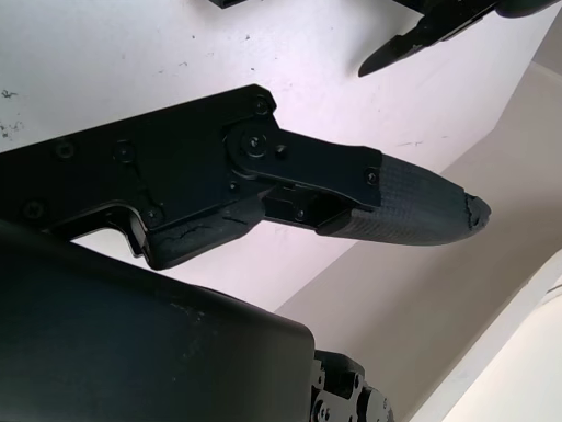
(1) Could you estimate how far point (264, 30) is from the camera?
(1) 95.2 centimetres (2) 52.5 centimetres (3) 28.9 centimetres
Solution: (3) 28.9 centimetres
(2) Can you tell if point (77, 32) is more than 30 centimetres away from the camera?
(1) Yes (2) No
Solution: (2) No
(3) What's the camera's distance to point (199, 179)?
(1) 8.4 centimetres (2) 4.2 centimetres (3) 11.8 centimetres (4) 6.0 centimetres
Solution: (1) 8.4 centimetres
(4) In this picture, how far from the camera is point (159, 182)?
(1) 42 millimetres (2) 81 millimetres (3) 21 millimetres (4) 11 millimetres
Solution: (2) 81 millimetres
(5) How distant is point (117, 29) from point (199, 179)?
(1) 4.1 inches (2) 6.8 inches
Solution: (2) 6.8 inches
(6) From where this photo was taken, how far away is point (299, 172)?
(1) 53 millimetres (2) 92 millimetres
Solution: (2) 92 millimetres
